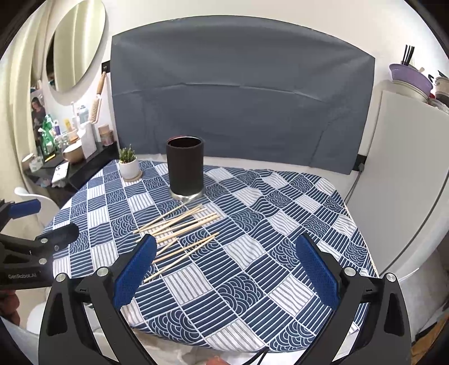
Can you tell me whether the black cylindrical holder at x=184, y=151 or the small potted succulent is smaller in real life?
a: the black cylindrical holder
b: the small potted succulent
b: the small potted succulent
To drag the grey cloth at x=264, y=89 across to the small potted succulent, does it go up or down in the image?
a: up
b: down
b: down
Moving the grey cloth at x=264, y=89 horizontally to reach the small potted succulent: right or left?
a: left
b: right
a: left
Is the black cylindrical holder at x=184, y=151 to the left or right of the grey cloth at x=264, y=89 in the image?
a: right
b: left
b: left
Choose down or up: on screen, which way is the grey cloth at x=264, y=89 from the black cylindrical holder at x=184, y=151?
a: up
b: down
a: up
